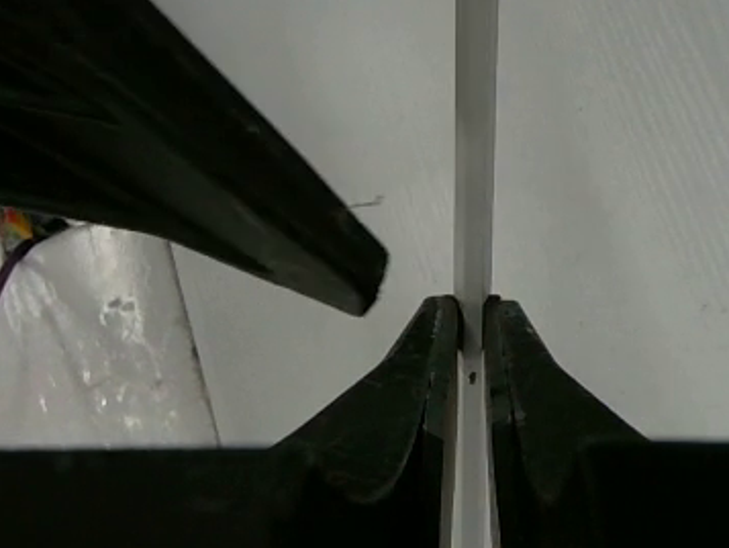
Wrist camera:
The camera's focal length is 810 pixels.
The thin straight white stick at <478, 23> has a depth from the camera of 10.6 centimeters.
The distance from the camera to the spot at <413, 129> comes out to 38.5 centimeters.
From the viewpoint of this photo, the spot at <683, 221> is 32.1 centimeters away.
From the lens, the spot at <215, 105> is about 8.2 centimeters away.
